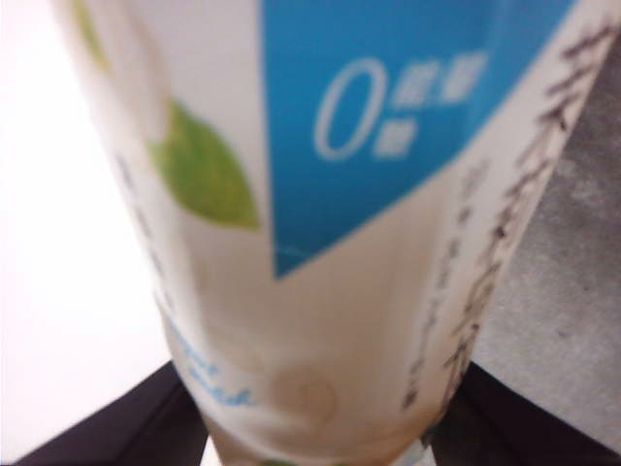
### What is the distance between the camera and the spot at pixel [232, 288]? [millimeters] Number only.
57

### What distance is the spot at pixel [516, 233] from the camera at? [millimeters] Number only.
62

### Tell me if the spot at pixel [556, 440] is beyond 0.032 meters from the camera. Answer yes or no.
yes

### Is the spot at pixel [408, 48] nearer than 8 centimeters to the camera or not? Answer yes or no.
yes

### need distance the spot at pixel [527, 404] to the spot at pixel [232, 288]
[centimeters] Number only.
6.0

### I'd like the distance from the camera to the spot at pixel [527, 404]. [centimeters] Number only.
8.1

